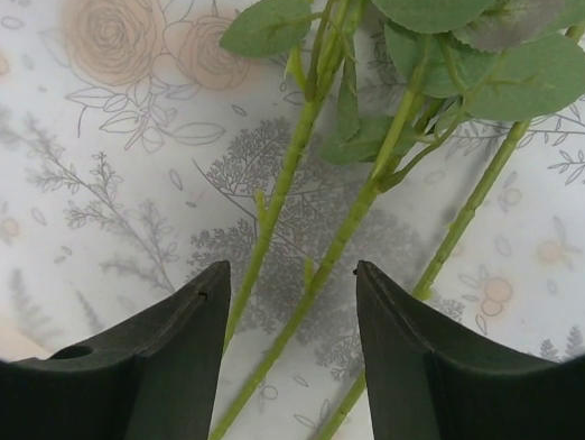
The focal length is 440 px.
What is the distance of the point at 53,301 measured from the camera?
0.630 ft

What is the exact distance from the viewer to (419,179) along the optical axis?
0.166 meters

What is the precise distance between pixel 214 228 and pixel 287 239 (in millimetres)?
30

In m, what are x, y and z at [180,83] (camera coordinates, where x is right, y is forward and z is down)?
(-0.042, 0.166, -0.051)

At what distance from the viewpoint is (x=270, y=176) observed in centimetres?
17.0

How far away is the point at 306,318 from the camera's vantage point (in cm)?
18.3

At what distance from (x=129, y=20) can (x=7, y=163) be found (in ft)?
0.255

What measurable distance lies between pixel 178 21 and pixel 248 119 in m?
0.043

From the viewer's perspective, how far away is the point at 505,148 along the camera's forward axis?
0.494 ft

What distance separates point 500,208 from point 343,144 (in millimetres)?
69

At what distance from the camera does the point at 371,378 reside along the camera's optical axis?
0.117m

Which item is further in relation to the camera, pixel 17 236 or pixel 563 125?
pixel 17 236

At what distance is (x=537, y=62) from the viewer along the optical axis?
4.98 inches

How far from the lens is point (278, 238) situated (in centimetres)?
17.6

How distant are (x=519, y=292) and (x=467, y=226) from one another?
1.37 inches

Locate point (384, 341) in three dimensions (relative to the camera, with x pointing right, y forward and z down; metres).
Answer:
(0.021, 0.099, 0.027)

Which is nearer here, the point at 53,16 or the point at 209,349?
the point at 209,349

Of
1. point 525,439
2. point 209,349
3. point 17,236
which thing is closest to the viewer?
point 525,439

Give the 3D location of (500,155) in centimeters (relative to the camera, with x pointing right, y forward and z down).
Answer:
(7.2, 15.2, -2.2)

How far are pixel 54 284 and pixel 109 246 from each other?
0.032 metres

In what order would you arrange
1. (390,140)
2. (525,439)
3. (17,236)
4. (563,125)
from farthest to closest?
(17,236), (563,125), (390,140), (525,439)

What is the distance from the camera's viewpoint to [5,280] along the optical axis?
192 millimetres

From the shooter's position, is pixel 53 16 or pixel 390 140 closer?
pixel 390 140
